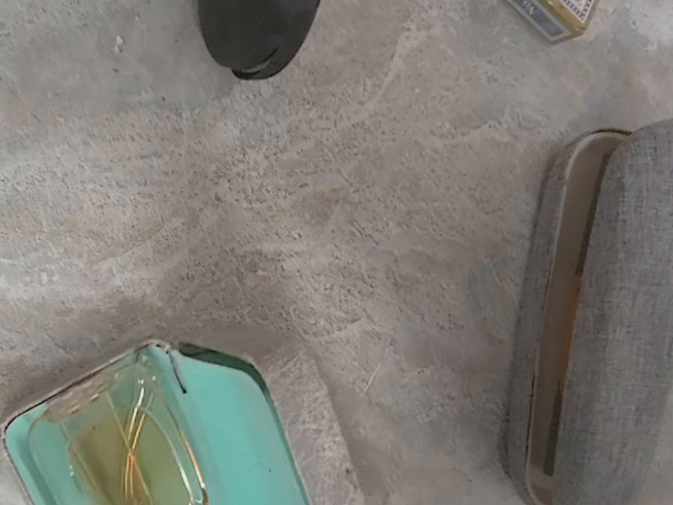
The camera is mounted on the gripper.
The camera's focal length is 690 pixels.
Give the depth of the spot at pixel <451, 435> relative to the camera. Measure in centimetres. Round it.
31 cm.

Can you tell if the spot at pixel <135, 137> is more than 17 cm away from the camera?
Yes.

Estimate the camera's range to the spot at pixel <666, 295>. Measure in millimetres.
306 mm.

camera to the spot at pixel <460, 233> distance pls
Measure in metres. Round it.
0.31 m.

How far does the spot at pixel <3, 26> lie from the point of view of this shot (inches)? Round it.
9 in.

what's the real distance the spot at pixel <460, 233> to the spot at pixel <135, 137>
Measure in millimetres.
146 mm.

